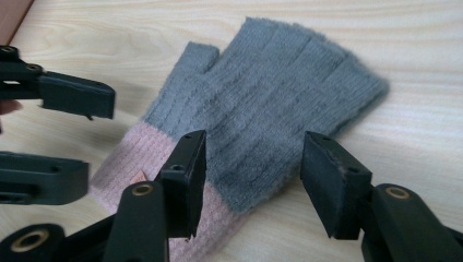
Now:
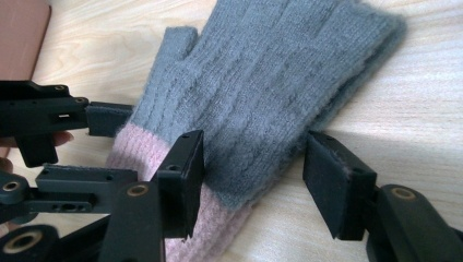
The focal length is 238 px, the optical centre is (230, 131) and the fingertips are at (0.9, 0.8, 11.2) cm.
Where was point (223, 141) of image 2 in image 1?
[233, 152]
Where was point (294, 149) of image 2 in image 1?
[294, 169]
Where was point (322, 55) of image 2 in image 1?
[327, 97]
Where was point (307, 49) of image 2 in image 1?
[315, 90]
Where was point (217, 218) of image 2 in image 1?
[223, 220]
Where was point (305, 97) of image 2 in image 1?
[310, 129]
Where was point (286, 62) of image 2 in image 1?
[297, 97]
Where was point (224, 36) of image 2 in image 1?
[244, 63]
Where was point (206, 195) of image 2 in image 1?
[217, 199]
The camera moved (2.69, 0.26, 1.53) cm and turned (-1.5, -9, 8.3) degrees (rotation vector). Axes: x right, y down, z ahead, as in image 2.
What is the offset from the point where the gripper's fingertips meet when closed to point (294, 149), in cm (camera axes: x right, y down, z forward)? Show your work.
Same point in image 1: (294, 169)
Lens distortion: small
Corrected for the turn = (294, 169) rotated by (1.5, 9, -8.3) degrees = (341, 152)
Parallax in x = 341 - 294 = 47 px
Pixels from centre = 341 - 230 = 111 px
Depth = (focal length * move right - pixels from centre * move ahead) / parallax = (238 * 2.69 - 111 * 1.53) / 47 = (640.22 - 169.83) / 47 = 470.39 / 47 = 10.0 cm
Right of the camera = (x - centre x) * depth / focal length = (294 - 230) * 10.0 / 238 = 2.7 cm
Down from the camera = (y - centre y) * depth / focal length = (149 - 131) * 10.0 / 238 = 0.8 cm
From the fingertips = (right, down, depth) - fingertips = (2.7, 0.8, 10.0) - (0.9, 0.8, 11.2) = (1.8, 0.0, -1.2) cm
Between the fingers? yes
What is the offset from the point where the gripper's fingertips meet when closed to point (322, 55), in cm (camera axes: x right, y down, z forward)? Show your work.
Same point in image 1: (327, 97)
Lens distortion: small
Corrected for the turn = (327, 97) rotated by (1.5, 9, -8.3) degrees = (367, 70)
Parallax in x = 367 - 322 = 45 px
Pixels from centre = 367 - 230 = 137 px
Depth = (focal length * move right - pixels from centre * move ahead) / parallax = (238 * 2.69 - 137 * 1.53) / 45 = (640.22 - 209.61) / 45 = 430.61 / 45 = 9.6 cm
Right of the camera = (x - centre x) * depth / focal length = (322 - 230) * 9.6 / 238 = 3.7 cm
Down from the camera = (y - centre y) * depth / focal length = (55 - 131) * 9.6 / 238 = -3.1 cm
From the fingertips = (right, down, depth) - fingertips = (3.7, -3.1, 9.6) - (0.9, 0.8, 11.2) = (2.8, -3.9, -1.6) cm
Between the fingers? no
